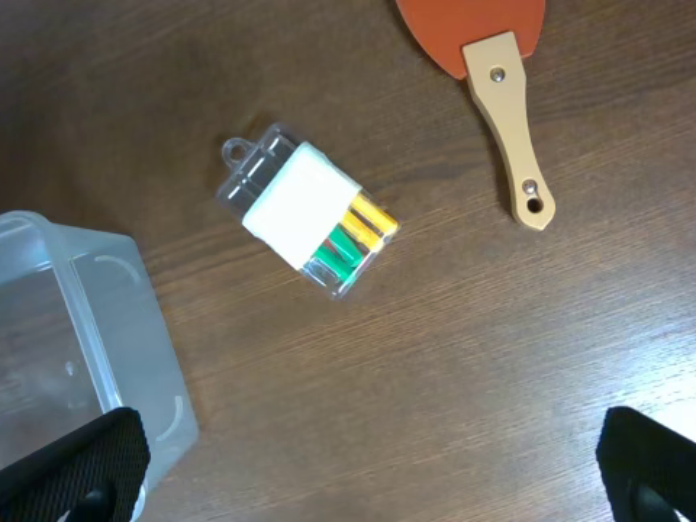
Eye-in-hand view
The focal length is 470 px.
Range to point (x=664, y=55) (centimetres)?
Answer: The depth is 30.4 centimetres.
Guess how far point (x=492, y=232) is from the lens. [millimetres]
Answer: It's roughly 323 millimetres from the lens.
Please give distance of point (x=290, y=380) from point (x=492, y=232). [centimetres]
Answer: Close to 17.9 centimetres.
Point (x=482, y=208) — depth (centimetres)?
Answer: About 32.4 centimetres.
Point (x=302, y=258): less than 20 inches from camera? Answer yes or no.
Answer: Yes
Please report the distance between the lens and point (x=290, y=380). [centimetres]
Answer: It's about 34.6 centimetres away.
